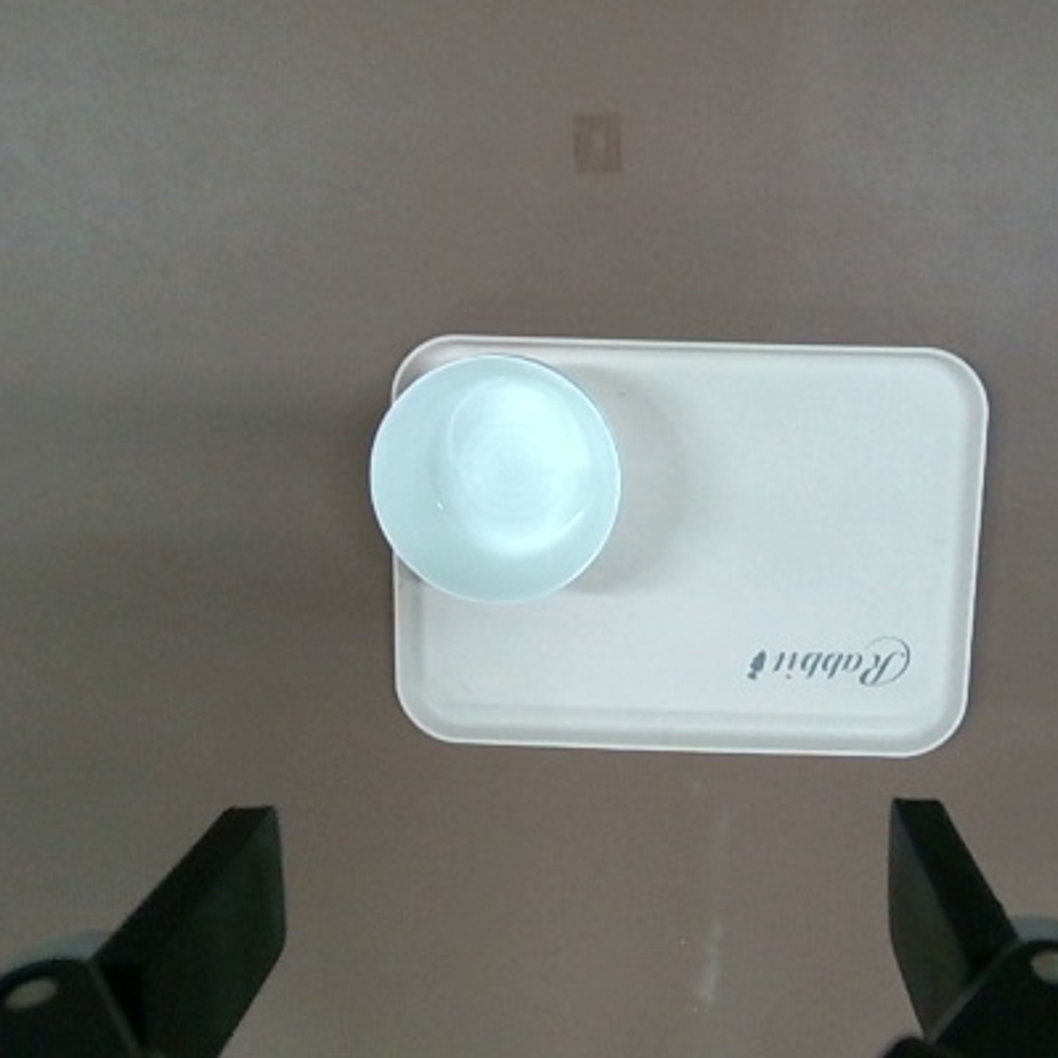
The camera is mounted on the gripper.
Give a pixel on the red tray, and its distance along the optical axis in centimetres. no red tray in this image
I want to know how far the tray at (807, 552) is from the camera. No need to be exact. 55 cm
Point to the bowl. (497, 483)
